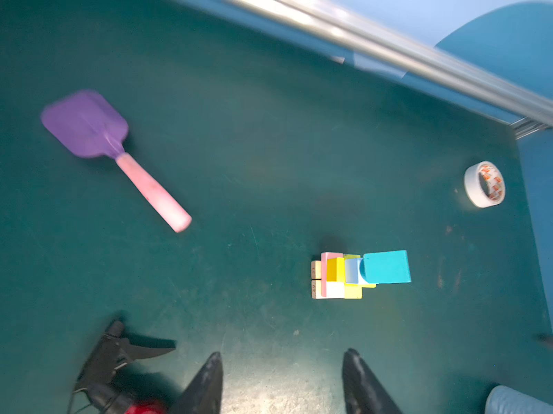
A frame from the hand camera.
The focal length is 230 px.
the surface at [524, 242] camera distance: 52.7 cm
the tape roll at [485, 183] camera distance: 50.8 cm
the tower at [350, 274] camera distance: 28.5 cm
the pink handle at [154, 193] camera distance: 27.8 cm
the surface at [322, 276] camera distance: 32.8 cm
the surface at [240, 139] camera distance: 36.0 cm
